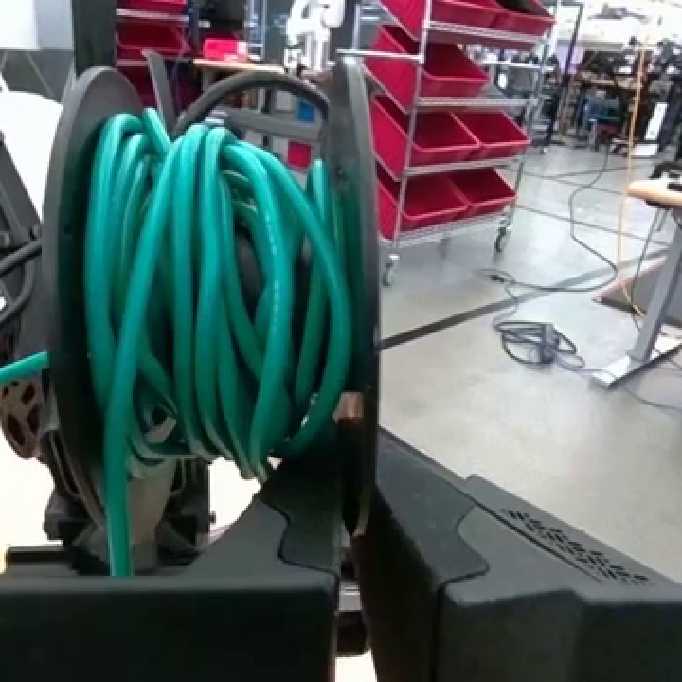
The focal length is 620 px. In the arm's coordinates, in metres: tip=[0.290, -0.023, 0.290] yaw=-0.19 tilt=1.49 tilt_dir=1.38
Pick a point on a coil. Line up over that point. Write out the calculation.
Coil: at (218, 285)
Where the gripper would land: (346, 448)
Error right in the picture ≈ -0.021 m
Error up in the picture ≈ -0.006 m, ignoring height (the point only appears above the landing spot because of the viewpoint)
Picture right, in the arm's axes = (cos(yaw), sin(yaw)) = (cos(-0.19), sin(-0.19)) = (0.982, -0.189)
Picture up, in the arm's axes = (-sin(yaw), cos(yaw)) = (0.189, 0.982)
Move = error right × picture right + error up × picture up = -0.021 × (0.982, -0.189) + (-0.006) × (0.189, 0.982) = (-0.022, -0.002) m
New position = tip + move = (0.290, -0.023) + (-0.022, -0.002) = (0.268, -0.025) m
Length of the move = √((-0.022)² + (-0.002)²) = 0.022 m
Lined up before moving (within 0.02 m)? 0.022 ≥ 0.02, so no
